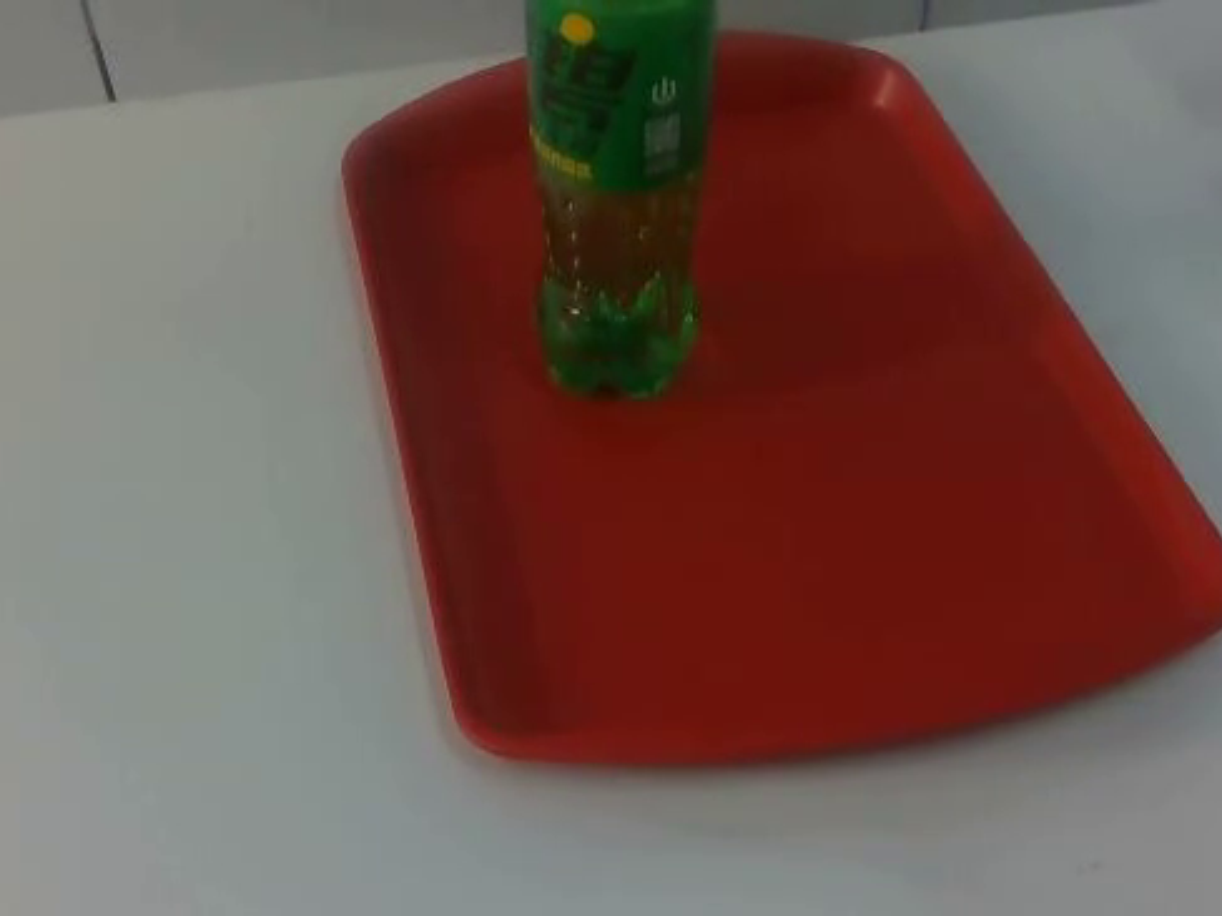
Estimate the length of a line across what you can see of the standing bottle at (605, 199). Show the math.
Actual size ≈ 5.2 cm
Opposite edges: (543, 199), (698, 199)
Apparent size = 698 - 543 = 155 px
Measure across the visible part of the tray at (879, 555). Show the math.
Actual size ≈ 25.8 cm
Opposite edges: (402, 467), (1079, 323)
Apparent size = √((1079 - 402)² + (467 - 323)²) = 692 px
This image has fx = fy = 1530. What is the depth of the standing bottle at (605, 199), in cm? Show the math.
Distance from the camera = focal length × actual size / apparent size = 1530 × 5.2 / 155 = 51.3 cm
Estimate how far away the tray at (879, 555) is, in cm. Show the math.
Distance from the camera = focal length × actual size / apparent size = 1530 × 25.8 / 692 = 57.0 cm
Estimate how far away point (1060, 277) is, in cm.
61.5
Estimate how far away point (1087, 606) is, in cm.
50.2
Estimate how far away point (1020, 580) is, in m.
0.510
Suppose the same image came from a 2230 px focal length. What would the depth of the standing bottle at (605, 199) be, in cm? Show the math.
Distance from the camera = focal length × actual size / apparent size = 2230 × 5.2 / 155 = 74.8 cm
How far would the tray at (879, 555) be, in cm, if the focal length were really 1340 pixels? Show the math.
Distance from the camera = focal length × actual size / apparent size = 1340 × 25.8 / 692 = 50.0 cm
